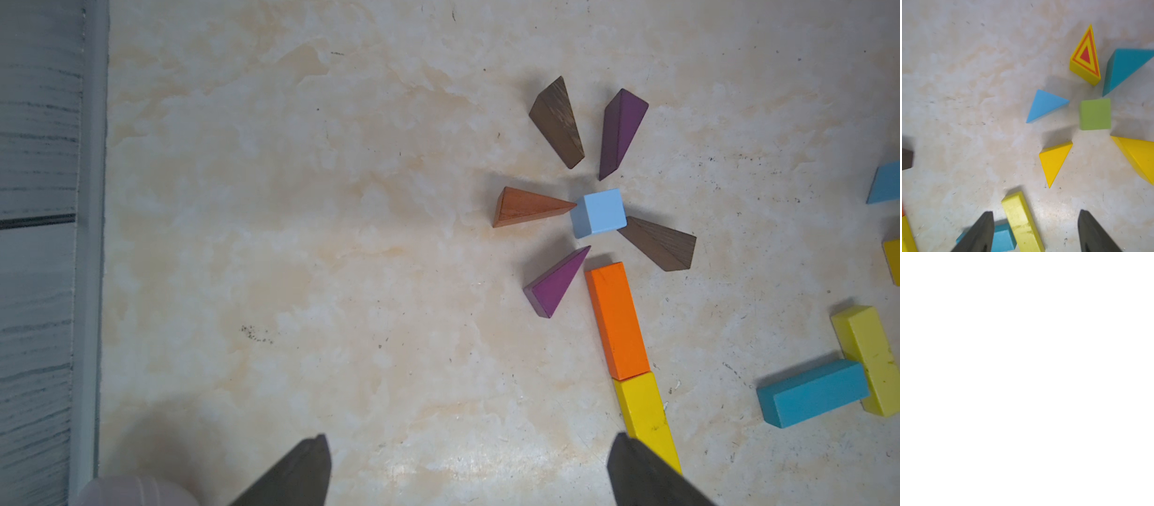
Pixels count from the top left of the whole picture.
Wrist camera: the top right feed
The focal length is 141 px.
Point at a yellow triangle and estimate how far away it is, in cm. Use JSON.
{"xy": [1054, 162], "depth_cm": 16.1}
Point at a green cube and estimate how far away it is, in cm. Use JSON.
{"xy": [1095, 113], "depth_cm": 14.6}
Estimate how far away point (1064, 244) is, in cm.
19.4
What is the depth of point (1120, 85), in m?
0.166
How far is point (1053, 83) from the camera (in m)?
0.180
